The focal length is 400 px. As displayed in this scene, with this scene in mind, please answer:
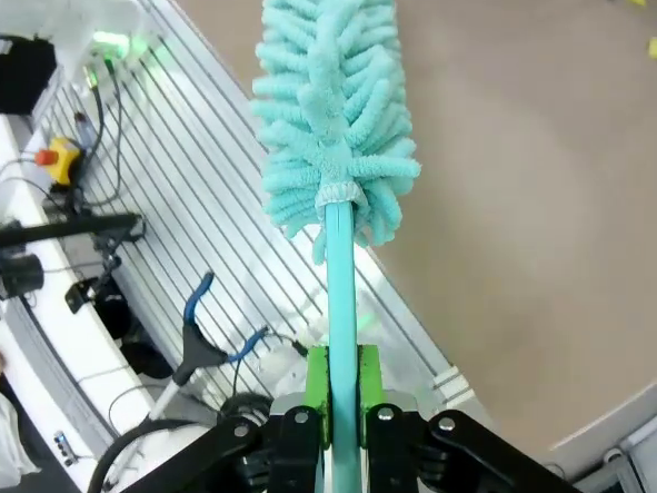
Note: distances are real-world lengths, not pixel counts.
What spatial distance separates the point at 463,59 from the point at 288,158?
31.3cm

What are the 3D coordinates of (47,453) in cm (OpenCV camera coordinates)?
(-92.7, 68.4, 96.3)

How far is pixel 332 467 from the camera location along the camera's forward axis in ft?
0.395

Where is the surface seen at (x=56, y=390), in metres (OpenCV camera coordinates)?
(-0.615, 0.325, 0.720)

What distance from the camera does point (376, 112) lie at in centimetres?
13.0

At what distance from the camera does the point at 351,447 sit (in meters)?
0.120

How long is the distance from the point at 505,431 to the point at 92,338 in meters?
0.702

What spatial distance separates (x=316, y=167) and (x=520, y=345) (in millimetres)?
356

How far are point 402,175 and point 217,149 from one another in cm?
54.3

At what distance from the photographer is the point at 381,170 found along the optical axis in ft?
0.436

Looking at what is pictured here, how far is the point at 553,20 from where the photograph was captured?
1.058 feet

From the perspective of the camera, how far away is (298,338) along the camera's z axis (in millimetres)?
627

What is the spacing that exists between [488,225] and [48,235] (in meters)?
0.512

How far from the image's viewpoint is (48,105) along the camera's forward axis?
2.468 ft

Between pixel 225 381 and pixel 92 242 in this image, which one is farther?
pixel 92 242

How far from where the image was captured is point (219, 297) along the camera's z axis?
26.18 inches

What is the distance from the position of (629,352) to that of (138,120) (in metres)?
0.837

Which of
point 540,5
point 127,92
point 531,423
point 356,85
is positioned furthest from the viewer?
point 127,92

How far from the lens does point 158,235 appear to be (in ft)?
2.259

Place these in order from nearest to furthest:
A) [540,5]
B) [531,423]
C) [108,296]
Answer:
[540,5] < [531,423] < [108,296]

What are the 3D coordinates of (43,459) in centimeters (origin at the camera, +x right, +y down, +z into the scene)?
(-96.1, 72.0, 97.3)

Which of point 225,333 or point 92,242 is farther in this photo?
point 92,242

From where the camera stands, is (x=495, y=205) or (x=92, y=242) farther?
(x=92, y=242)
